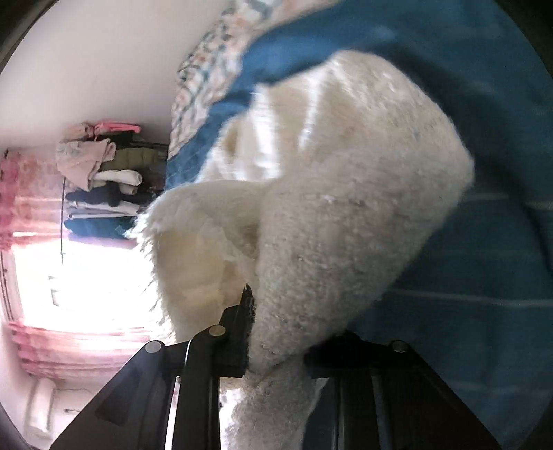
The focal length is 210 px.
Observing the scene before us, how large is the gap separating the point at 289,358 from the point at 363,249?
5.3 centimetres

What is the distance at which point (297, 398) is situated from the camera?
0.230ft

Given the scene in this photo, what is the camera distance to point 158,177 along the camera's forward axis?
170.6 centimetres

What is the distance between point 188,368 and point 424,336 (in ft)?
0.414

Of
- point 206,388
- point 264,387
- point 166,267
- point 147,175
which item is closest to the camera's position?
point 206,388

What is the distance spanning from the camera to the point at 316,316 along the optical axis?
78 millimetres

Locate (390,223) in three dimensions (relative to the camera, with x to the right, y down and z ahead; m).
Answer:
(0.045, -0.005, 0.075)

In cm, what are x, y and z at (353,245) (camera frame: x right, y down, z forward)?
(2.9, 0.4, 7.6)

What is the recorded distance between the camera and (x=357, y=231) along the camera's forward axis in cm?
7.5

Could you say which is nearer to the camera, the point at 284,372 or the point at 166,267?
the point at 284,372

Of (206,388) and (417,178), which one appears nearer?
(206,388)

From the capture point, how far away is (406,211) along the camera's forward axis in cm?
7.4

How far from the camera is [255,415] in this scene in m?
0.064

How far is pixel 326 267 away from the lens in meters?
0.077

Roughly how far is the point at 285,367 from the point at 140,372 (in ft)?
0.186

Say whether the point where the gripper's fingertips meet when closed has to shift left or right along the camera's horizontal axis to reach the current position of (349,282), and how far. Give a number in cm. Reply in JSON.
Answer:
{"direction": "right", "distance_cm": 2.8}

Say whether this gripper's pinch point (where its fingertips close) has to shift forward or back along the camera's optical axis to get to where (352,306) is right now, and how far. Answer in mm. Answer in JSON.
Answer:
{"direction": "back", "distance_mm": 48}

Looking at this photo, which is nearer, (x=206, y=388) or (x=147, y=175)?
(x=206, y=388)

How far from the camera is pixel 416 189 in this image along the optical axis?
0.240ft

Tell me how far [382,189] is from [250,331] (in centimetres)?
7.8

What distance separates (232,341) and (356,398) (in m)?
0.051

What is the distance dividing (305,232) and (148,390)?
0.259 ft

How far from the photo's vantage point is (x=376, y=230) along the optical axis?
0.075 metres

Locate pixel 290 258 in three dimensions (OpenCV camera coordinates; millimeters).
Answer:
(6, 9, 80)

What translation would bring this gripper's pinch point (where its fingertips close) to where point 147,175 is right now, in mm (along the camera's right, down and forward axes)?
(-1183, -579, 1509)

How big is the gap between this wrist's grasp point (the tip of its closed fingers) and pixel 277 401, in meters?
0.070

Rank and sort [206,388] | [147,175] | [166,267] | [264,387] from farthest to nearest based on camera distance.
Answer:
[147,175], [166,267], [264,387], [206,388]
